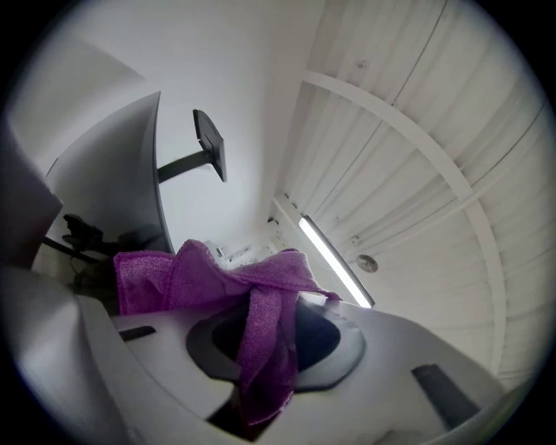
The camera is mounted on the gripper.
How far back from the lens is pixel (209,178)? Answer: about 116 cm
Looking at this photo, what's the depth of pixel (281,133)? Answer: about 120 cm
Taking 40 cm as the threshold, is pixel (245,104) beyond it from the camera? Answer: yes
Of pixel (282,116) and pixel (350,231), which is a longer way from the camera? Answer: pixel (350,231)
